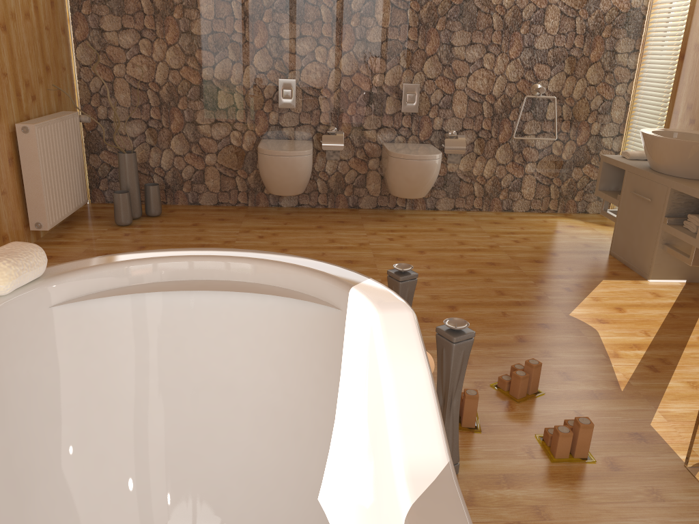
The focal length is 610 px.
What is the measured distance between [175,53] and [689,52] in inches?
132

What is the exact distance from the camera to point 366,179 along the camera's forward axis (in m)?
4.53

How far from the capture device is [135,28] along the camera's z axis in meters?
4.07

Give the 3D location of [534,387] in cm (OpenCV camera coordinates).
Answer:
(67, 46, 219)

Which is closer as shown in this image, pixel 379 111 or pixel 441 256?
pixel 441 256

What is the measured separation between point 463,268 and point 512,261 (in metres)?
0.36

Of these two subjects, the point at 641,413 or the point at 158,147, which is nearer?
the point at 641,413

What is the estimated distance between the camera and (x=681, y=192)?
3.19m

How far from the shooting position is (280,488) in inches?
55.5

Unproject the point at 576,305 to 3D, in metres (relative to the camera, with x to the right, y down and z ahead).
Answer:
(1.12, 0.21, 3.00)

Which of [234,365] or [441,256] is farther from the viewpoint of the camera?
[441,256]

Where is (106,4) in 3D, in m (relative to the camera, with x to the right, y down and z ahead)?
(-1.61, -1.71, 4.01)

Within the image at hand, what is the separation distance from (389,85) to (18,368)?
3.58 meters

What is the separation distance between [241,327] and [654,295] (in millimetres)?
2549

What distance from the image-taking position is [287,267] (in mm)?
1368

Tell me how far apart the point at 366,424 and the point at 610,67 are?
4088mm

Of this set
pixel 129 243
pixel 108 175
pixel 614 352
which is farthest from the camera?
pixel 108 175

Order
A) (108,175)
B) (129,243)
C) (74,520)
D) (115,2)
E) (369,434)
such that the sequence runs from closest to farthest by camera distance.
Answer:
(369,434), (74,520), (129,243), (115,2), (108,175)

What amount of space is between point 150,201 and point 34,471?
312cm

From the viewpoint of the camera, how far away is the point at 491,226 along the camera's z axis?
14.1 ft

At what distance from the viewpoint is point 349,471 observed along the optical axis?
1257 millimetres

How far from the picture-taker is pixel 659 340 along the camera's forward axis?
2.66m

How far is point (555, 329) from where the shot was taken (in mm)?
2728
